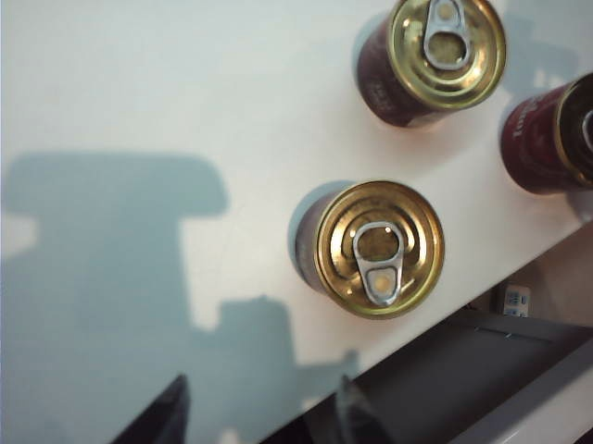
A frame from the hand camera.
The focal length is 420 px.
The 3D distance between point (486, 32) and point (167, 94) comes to 13.5 cm.
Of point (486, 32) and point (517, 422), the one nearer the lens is point (486, 32).
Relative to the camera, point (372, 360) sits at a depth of 19.6 cm.
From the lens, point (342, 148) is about 19.5 cm away.
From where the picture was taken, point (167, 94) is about 17.8 cm away.
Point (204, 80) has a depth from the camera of 18.1 cm.
